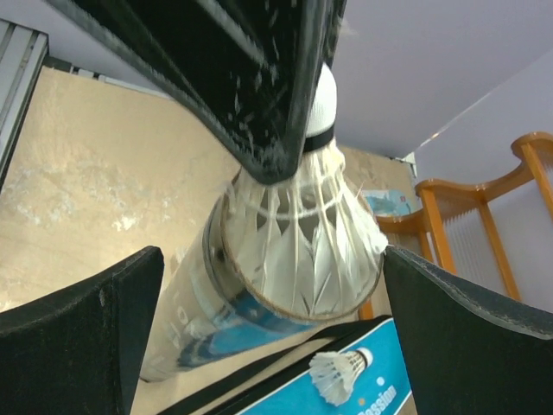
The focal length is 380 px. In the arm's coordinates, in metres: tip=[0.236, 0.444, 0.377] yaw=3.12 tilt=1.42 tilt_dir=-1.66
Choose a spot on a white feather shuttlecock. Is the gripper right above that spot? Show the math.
White feather shuttlecock: at (303, 237)
Spot straight below the gripper: (272, 251)
Error right in the picture ≈ -0.004 m
Error up in the picture ≈ -0.008 m (as if seen from straight overhead; perspective puts the point's pixel above the landing spot)
Picture right, in the arm's axes = (cos(yaw), sin(yaw)) = (cos(3.12), sin(3.12)) = (-1.000, 0.022)
Picture up, in the arm's axes = (-sin(yaw), cos(yaw)) = (-0.022, -1.000)
Move = error right × picture right + error up × picture up = -0.004 × (-1.000, 0.022) + (-0.008) × (-0.022, -1.000) = (0.004, 0.008) m
New position = tip + move = (0.236, 0.444) + (0.004, 0.008) = (0.240, 0.452) m
Distance to move = √(0.004² + 0.008²) = 0.009 m
Lined up (within 0.02 m)? 0.009 < 0.02, so yes
